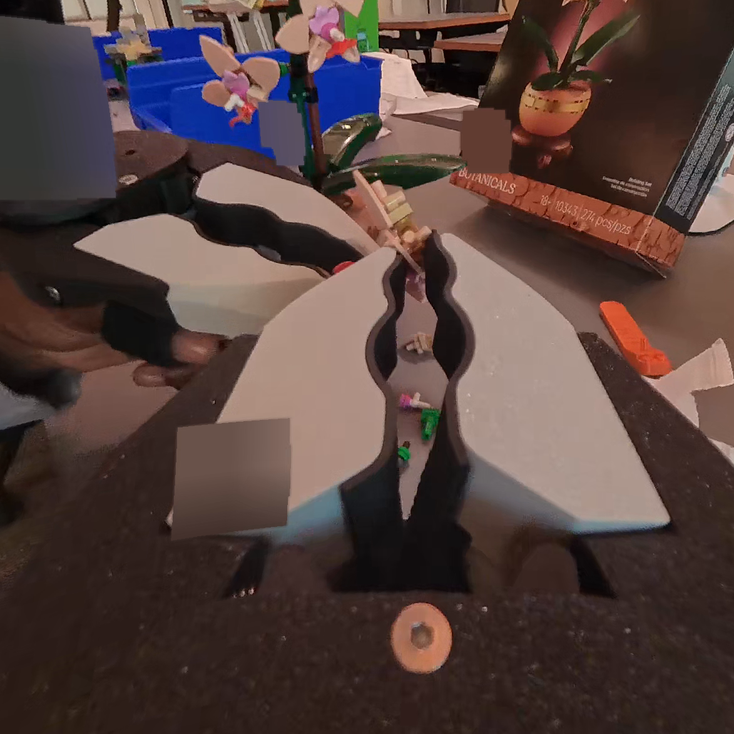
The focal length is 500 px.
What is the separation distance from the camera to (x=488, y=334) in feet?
0.301

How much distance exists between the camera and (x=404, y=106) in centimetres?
81.6

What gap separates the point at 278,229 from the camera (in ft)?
0.555

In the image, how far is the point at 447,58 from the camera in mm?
2507

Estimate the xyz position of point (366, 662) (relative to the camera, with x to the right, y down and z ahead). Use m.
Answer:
(0.001, 0.027, 0.053)

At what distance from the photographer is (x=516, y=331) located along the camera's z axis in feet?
0.300

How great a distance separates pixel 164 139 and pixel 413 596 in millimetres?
206

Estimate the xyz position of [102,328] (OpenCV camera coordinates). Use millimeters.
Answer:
(-82, -15, 173)

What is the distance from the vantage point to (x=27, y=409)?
0.234 metres

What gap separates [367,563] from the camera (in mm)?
197

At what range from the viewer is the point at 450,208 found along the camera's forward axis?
460mm

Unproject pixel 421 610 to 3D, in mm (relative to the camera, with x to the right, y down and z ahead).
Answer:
(6, 24, 56)

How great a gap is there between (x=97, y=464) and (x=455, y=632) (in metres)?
0.239

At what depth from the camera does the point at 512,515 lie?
6.8cm
